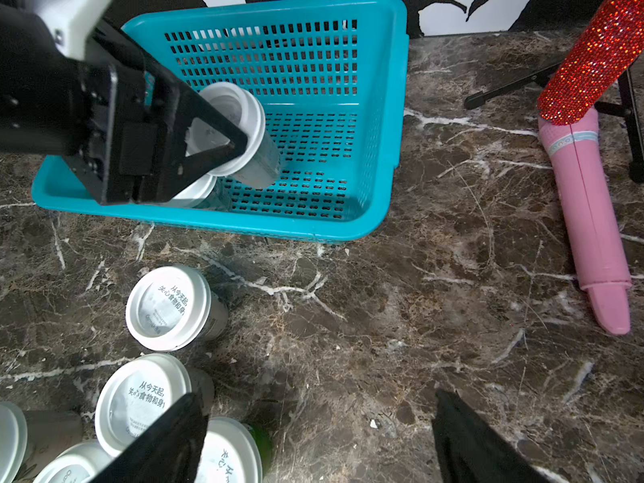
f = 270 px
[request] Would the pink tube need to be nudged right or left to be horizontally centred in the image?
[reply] left
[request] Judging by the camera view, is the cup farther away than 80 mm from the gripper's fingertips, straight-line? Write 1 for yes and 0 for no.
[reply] 1
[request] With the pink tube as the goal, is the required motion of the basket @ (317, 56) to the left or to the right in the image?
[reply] right
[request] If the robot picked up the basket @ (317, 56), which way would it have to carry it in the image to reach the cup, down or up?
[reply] down
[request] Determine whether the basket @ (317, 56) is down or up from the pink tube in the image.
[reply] up
